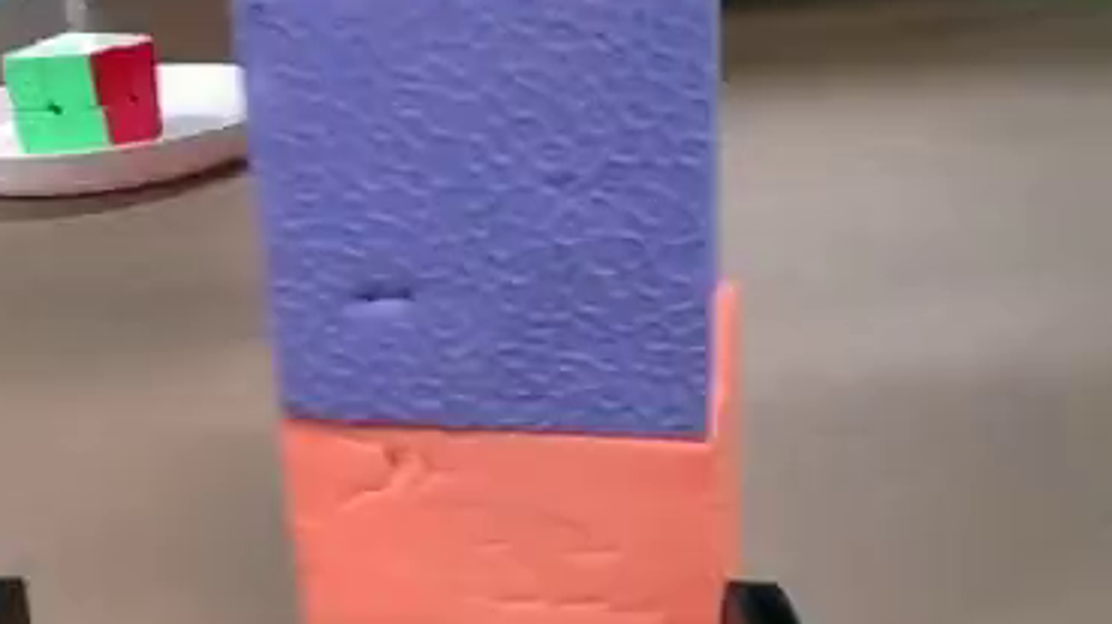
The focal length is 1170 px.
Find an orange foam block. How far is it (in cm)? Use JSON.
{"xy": [516, 595], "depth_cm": 16.9}
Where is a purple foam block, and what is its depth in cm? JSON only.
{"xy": [489, 176], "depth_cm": 14.7}
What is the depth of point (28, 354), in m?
0.345
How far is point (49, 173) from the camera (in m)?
0.487
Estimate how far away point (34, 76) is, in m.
0.523
